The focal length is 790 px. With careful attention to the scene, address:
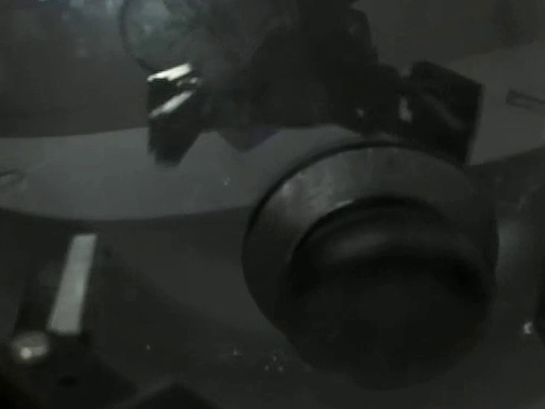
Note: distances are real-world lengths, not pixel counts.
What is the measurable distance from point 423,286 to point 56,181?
0.09 m

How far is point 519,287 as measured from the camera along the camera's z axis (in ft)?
0.69

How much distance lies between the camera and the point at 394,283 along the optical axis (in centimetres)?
16.6

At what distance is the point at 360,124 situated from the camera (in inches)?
7.49

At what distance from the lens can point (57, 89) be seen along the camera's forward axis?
18.5 cm

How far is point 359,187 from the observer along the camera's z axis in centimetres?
17.1

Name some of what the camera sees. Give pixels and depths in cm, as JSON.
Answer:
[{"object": "lid", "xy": [19, 56], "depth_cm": 18.2}]

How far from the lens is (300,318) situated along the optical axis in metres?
0.17

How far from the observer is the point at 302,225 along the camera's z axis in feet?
0.56

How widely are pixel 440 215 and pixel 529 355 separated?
0.07 meters

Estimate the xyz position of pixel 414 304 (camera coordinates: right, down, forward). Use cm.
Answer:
(2.9, 2.0, 16.8)

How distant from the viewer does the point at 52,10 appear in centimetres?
17.7

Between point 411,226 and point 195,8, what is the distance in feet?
0.22

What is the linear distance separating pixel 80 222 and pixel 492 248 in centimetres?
10.0

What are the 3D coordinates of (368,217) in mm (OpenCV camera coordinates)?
(19, 3, 167)
